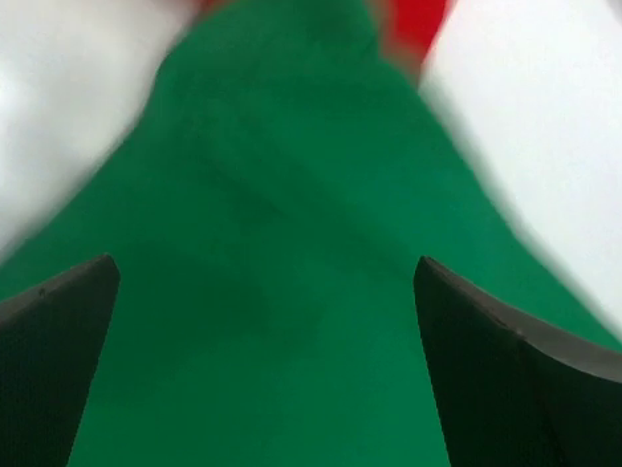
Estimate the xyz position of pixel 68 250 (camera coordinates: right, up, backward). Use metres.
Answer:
(-0.100, -0.007, -0.210)

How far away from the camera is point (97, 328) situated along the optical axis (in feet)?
0.438

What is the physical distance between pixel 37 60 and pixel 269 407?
0.193m

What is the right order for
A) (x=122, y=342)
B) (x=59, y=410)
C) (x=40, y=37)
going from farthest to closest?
(x=122, y=342), (x=40, y=37), (x=59, y=410)

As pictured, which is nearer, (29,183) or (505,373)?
(505,373)

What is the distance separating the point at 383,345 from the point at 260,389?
0.075 metres

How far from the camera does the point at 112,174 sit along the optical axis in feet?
0.694

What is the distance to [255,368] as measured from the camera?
0.261 m

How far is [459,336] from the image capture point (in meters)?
0.114

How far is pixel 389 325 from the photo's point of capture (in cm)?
29.6

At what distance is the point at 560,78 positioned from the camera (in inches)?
12.98

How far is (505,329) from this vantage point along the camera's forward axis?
9.5 cm

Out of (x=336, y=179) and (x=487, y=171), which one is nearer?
(x=336, y=179)

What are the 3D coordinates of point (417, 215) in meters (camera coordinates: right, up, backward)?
(0.057, 0.010, -0.284)

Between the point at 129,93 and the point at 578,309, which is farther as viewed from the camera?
the point at 578,309

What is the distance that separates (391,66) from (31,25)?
15.6 cm

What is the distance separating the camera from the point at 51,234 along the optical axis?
0.675 ft

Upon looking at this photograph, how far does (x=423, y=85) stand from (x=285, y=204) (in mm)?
102

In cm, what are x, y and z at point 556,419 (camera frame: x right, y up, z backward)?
(3.4, -2.6, -7.5)

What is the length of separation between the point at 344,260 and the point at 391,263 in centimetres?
3.0

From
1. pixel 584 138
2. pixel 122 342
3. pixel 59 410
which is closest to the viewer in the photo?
pixel 59 410

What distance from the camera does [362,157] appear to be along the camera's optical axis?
0.852 feet

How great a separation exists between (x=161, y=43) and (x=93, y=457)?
7.23 inches
